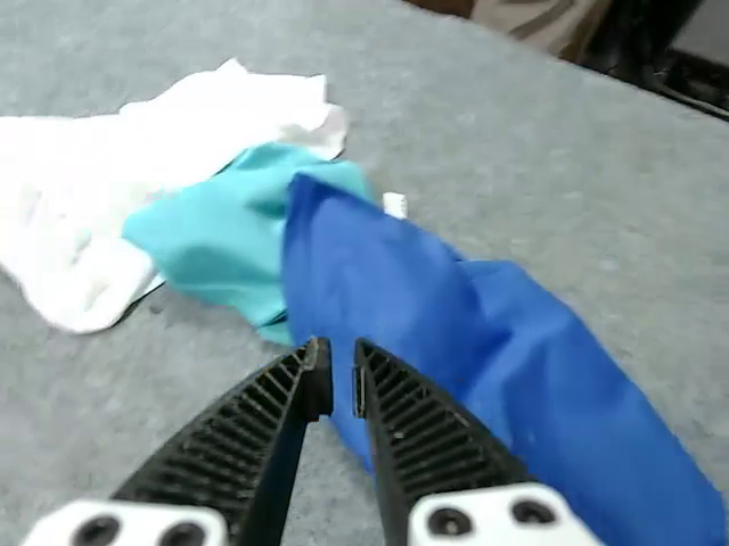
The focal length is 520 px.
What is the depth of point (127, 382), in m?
0.315
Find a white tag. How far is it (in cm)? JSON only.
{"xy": [393, 201], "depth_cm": 37.0}
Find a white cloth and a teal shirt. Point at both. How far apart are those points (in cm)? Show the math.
White cloth: pixel (76, 175), depth ≈ 37.5 cm
Teal shirt: pixel (211, 236), depth ≈ 31.7 cm
Difference in the image plane ≈ 12.2 cm
Depth difference = 37.5 − 31.7 = 5.8 cm
Straight-line distance = √(difference in the image plane² + depth difference²) = √(12.2² + 5.8²) = 13.5 cm
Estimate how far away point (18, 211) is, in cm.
35.1
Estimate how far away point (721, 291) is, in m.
0.345
